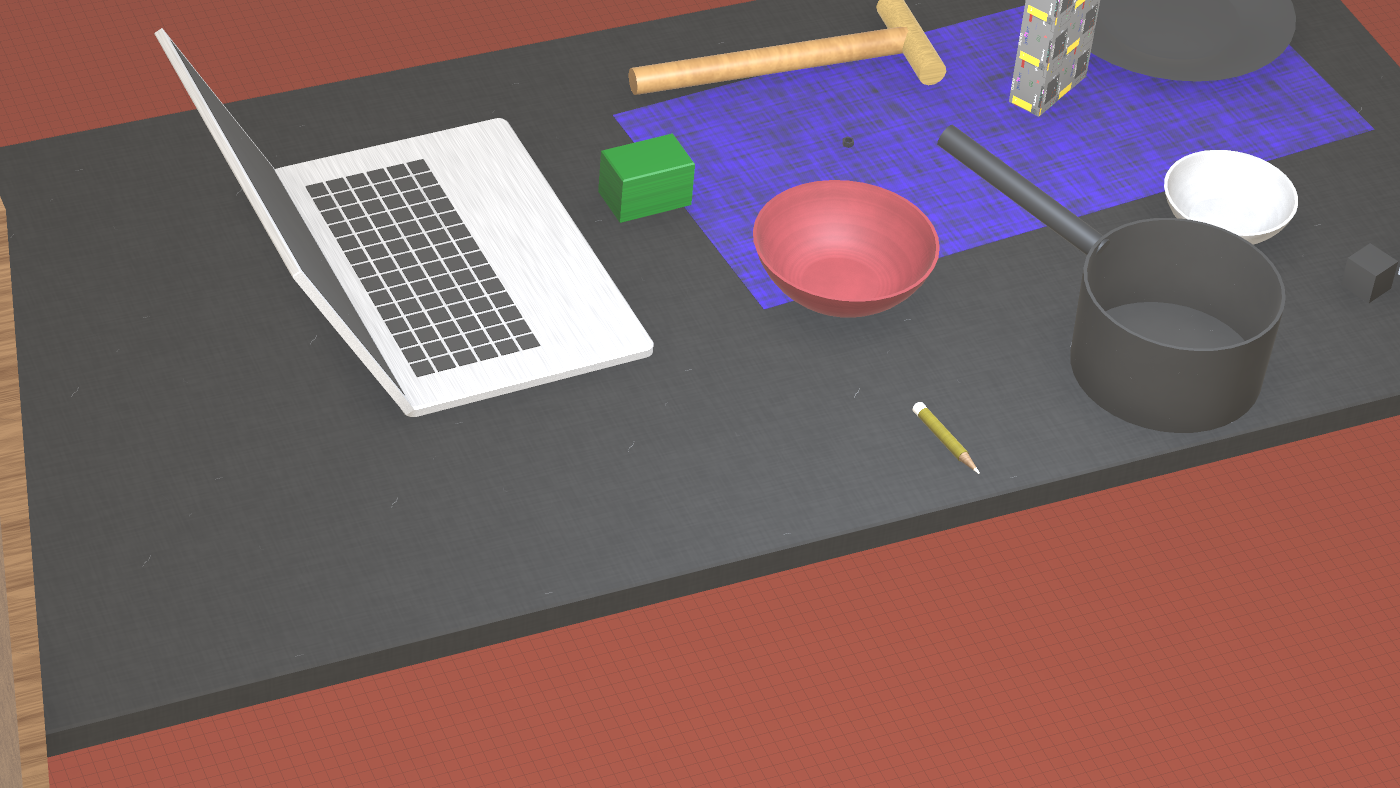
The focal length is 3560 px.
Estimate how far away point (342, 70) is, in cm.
429.9
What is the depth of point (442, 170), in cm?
315.0
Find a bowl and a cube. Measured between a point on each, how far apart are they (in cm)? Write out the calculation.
Bowl: at (1231, 193), depth ≈ 321.5 cm
Cube: at (1369, 273), depth ≈ 311.1 cm
Offset across the image ≈ 12.9 cm
Depth offset = 321.5 - 311.1 = 10.4 cm
Total distance = sqrt(offset across the image^2 + depth offset^2) = sqrt(12.9^2 + 10.4^2) = 16.6 cm
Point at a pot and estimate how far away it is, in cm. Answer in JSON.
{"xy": [1157, 309], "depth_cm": 309.5}
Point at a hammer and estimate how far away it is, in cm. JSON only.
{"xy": [802, 56], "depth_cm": 329.6}
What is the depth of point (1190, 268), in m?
3.073
